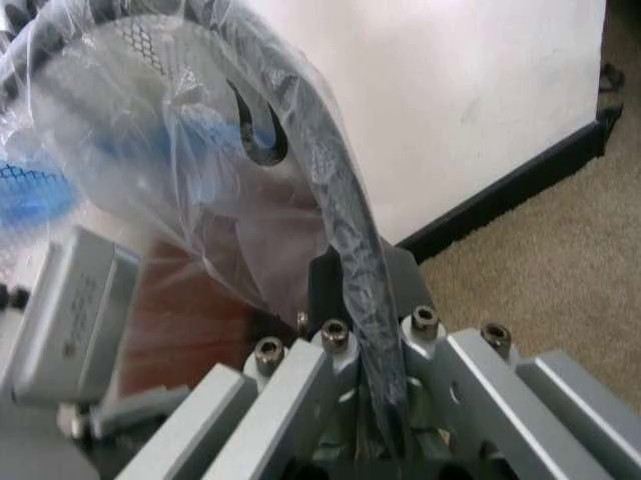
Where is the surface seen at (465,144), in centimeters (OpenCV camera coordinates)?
(20.2, -10.1, 44.1)

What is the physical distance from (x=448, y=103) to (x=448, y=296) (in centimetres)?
20.8

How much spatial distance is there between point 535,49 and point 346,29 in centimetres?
24.0

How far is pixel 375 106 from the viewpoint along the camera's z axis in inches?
15.62

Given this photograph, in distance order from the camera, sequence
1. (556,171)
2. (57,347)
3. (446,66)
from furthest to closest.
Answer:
(556,171) > (446,66) > (57,347)

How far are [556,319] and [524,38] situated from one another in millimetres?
260

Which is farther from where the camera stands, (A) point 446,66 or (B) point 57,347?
(A) point 446,66

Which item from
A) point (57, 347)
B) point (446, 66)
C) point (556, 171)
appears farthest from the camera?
point (556, 171)

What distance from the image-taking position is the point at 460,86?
1.318ft

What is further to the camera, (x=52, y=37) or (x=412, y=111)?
(x=412, y=111)

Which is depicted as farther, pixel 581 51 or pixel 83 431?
pixel 581 51

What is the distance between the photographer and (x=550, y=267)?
0.434 m

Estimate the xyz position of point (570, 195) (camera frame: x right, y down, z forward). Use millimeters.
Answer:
(372, -53, 472)

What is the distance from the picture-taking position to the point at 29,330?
0.334 ft

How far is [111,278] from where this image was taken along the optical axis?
11.9 centimetres

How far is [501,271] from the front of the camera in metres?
0.465

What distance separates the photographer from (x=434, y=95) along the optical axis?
402 mm

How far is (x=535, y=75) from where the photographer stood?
1.346 feet

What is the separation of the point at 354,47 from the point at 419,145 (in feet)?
0.440

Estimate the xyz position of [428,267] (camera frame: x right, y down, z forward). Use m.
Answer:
(0.178, 0.029, 0.520)

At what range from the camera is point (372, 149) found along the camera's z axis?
423 millimetres

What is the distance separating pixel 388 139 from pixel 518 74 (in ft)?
0.569

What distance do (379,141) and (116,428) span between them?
0.371 metres
